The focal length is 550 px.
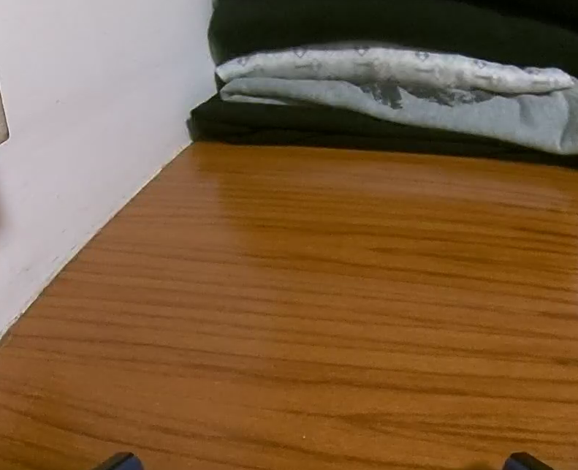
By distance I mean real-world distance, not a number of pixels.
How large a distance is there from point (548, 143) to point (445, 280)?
190 millimetres

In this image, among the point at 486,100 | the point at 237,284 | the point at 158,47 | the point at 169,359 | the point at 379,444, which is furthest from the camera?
the point at 486,100

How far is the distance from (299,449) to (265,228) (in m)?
0.14

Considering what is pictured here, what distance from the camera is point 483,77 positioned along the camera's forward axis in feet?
1.30

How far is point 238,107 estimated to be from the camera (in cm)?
40.3

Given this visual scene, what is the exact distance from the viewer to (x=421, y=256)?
0.25 m

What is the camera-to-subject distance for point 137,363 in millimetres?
190

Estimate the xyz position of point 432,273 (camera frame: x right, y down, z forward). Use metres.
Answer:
(0.064, 0.016, 0.236)

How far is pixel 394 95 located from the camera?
409 millimetres

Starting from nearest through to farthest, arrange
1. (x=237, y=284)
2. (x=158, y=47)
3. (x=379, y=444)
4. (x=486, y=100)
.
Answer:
(x=379, y=444), (x=237, y=284), (x=158, y=47), (x=486, y=100)

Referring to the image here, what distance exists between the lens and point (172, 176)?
0.35m

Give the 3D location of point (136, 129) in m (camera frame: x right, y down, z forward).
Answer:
(-0.094, -0.067, 0.324)

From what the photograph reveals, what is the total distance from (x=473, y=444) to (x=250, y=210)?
185 millimetres

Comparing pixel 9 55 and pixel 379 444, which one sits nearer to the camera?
pixel 379 444

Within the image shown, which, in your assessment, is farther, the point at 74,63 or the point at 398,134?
the point at 398,134

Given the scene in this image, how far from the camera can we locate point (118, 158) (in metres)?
0.31

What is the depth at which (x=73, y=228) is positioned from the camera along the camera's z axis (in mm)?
263

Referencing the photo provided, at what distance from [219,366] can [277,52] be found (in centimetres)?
31.5

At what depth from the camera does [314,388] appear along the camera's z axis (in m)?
0.18

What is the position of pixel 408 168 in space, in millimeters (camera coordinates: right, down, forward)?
(77, -45, 349)

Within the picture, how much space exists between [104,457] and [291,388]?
0.217 feet

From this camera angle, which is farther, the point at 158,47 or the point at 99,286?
the point at 158,47

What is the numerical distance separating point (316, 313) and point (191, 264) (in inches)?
2.76
